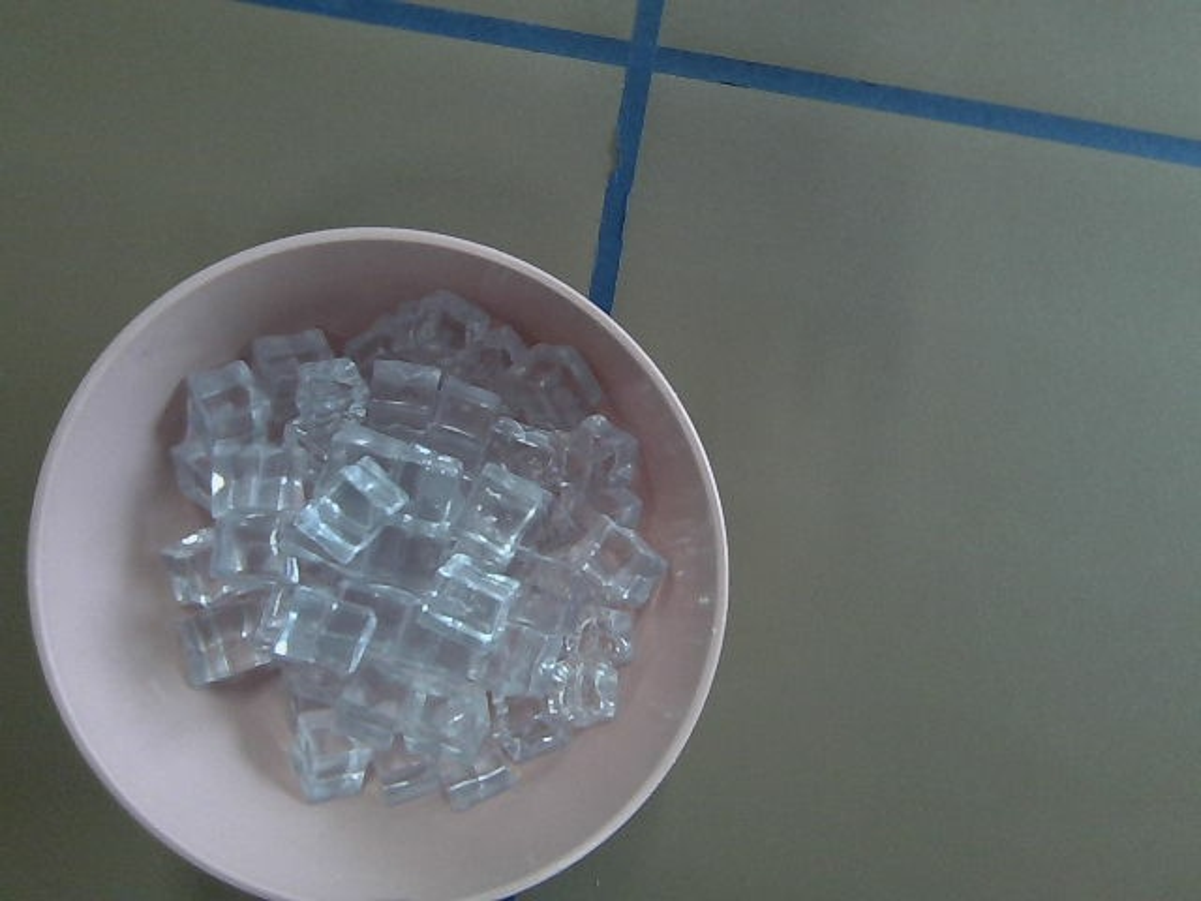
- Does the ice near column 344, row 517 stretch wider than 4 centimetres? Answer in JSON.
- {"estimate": false}
